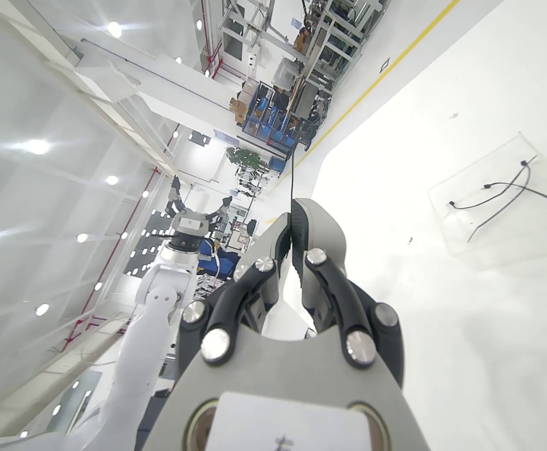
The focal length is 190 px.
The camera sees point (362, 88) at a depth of 257cm.
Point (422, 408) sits 20cm from the camera.
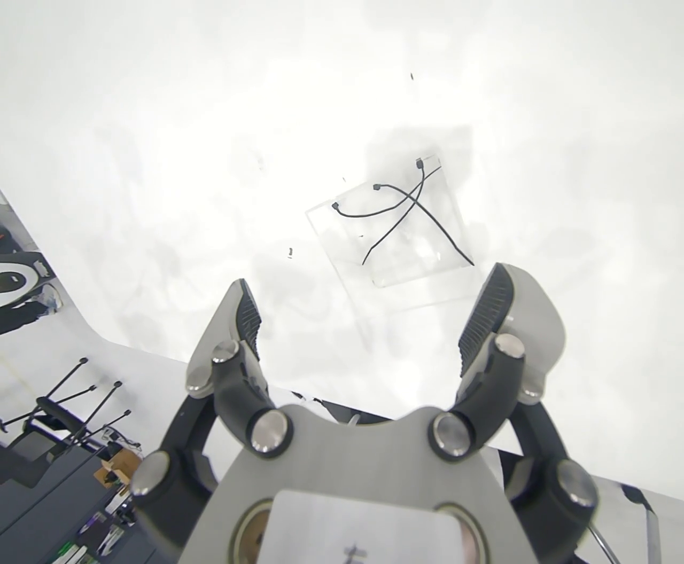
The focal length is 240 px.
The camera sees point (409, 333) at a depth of 23cm.
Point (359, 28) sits 14cm from the camera.
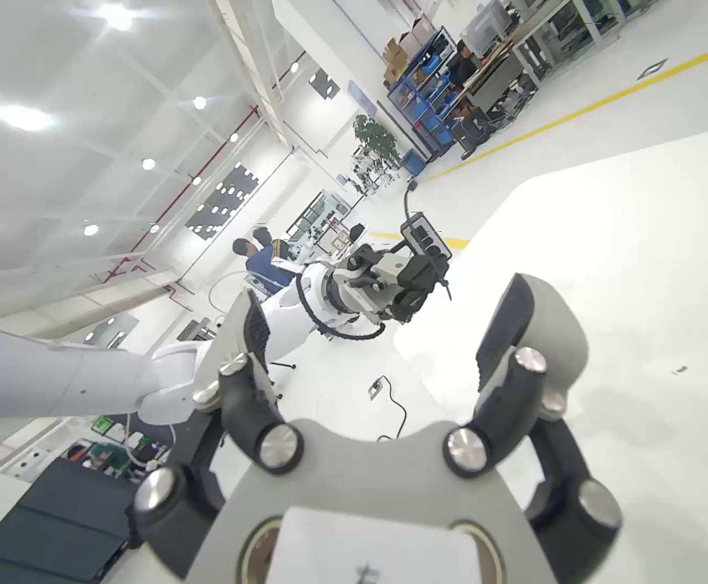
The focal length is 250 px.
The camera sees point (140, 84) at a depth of 373cm.
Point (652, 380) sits 25cm from the camera.
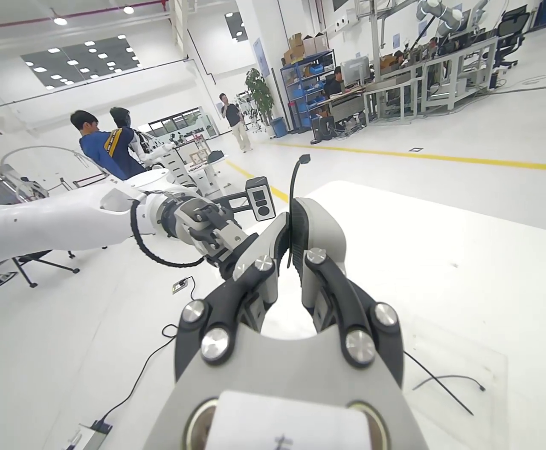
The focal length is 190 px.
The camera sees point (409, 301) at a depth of 34cm.
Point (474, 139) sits 218cm from the camera.
